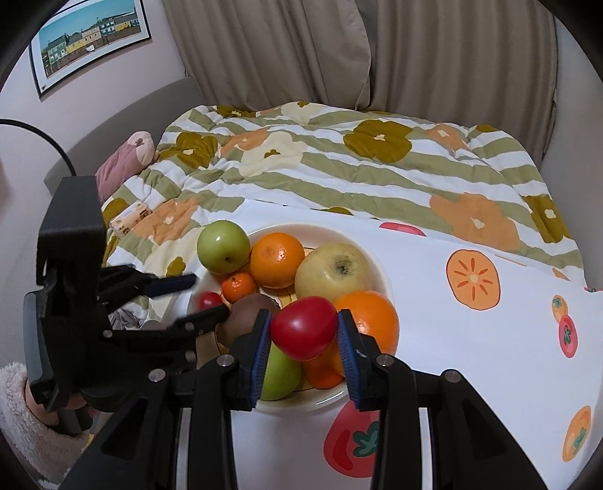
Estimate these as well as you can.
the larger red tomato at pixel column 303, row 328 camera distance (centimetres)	10.2
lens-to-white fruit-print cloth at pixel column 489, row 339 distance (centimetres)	17.2
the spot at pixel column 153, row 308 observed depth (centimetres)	55.3
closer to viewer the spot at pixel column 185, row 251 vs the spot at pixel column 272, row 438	spot at pixel column 272, row 438
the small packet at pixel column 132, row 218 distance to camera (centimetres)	62.7
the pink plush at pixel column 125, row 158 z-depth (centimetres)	67.8
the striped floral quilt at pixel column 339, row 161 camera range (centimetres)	69.6
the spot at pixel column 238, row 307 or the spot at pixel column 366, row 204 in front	spot at pixel column 238, row 307
